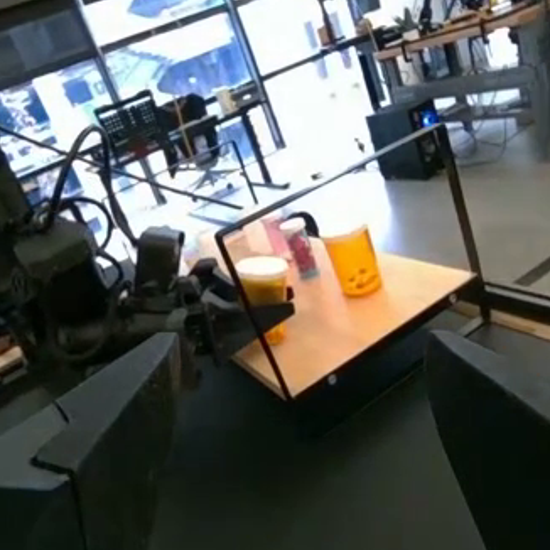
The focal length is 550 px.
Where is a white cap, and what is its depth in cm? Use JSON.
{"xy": [257, 269], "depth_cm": 45.9}
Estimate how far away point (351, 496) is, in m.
0.35
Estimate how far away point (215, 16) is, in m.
4.19
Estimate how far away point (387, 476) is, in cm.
35.5
